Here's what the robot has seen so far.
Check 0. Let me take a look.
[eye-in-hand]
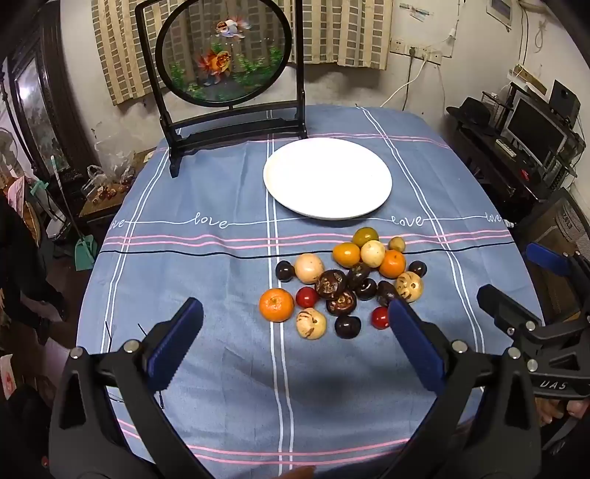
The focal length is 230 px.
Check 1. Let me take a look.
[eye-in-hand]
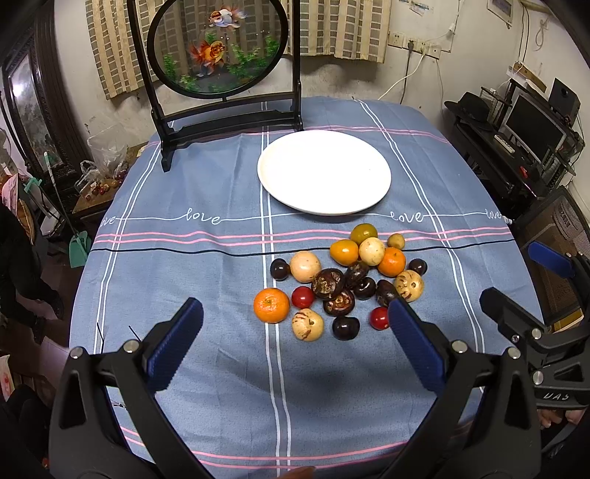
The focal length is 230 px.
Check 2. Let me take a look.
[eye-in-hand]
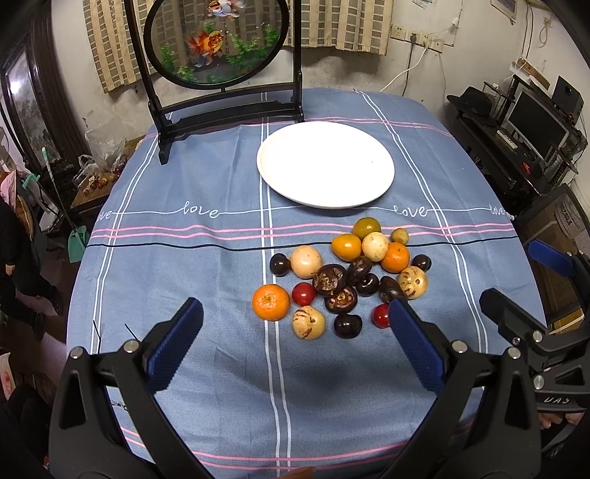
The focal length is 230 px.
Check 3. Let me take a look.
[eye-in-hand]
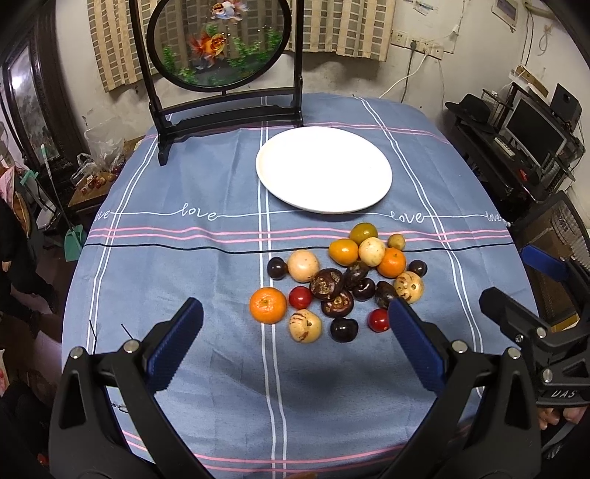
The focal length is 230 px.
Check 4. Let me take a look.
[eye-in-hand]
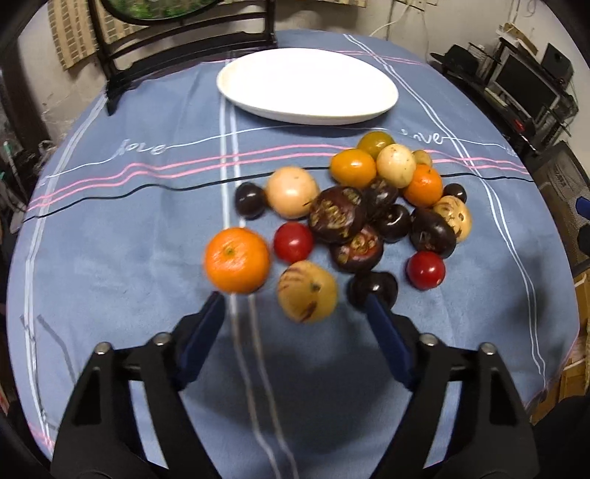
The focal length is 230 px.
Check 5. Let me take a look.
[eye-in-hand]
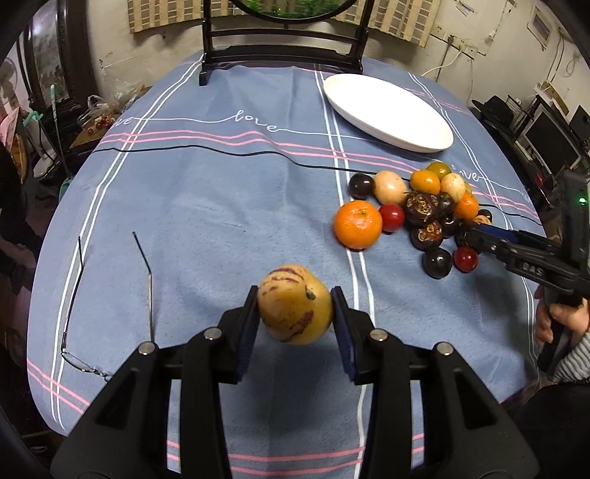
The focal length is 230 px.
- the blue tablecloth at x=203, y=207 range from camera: 21.5 centimetres
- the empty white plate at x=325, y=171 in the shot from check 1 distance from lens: 44.4 centimetres
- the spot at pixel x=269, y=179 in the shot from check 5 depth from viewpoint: 24.0 centimetres
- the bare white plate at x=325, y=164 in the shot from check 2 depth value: 42.7 centimetres
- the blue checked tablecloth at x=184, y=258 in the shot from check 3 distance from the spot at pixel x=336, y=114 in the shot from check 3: 51.5 centimetres
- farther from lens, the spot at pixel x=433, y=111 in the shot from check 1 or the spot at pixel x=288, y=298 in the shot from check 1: The spot at pixel x=433, y=111 in the shot from check 1
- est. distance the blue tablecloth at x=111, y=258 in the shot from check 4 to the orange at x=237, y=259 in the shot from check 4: 13.7 centimetres
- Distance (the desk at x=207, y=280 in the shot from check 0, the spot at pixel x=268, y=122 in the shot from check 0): 41.0 centimetres
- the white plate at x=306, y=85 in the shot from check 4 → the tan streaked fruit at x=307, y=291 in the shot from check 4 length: 30.3 centimetres
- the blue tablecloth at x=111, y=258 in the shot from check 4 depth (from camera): 15.8 centimetres
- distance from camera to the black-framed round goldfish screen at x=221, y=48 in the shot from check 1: 33.9 centimetres
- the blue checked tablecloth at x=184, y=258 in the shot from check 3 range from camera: 31.7 centimetres
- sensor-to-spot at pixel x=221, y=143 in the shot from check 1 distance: 51.2 centimetres
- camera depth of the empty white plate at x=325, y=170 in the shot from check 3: 43.2 centimetres
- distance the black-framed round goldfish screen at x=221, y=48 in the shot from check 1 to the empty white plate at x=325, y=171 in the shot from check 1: 35.7 centimetres
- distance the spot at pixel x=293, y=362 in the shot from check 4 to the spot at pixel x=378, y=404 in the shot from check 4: 7.0 centimetres
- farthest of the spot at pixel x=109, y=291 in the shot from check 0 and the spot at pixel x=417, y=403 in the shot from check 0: The spot at pixel x=109, y=291 in the shot from check 0
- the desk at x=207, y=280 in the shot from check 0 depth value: 33.0 centimetres
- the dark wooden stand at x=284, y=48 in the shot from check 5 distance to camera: 38.4 centimetres
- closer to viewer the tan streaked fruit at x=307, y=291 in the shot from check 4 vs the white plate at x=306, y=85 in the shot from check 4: The tan streaked fruit
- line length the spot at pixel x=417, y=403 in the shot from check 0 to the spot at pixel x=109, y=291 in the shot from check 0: 52.7 centimetres
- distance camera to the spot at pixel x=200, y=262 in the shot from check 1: 32.9 centimetres
